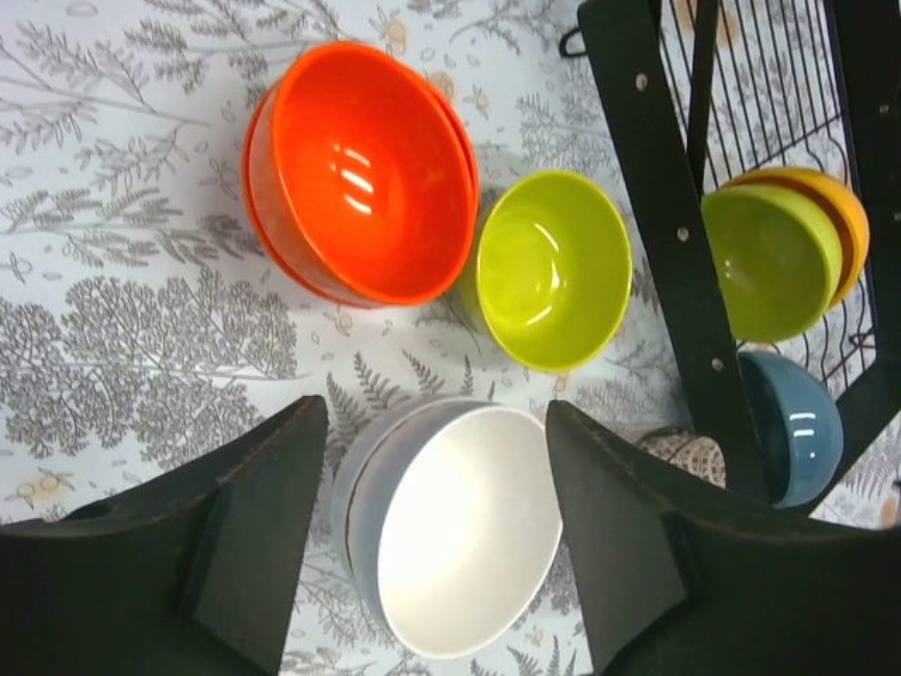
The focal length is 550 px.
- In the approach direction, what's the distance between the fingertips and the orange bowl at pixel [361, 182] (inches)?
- 5.7 inches
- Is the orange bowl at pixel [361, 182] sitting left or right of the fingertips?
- left
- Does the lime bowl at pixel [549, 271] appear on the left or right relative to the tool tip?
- right
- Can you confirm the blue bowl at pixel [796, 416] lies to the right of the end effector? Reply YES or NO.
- YES
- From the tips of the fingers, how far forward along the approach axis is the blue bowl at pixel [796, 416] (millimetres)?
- 108 millimetres
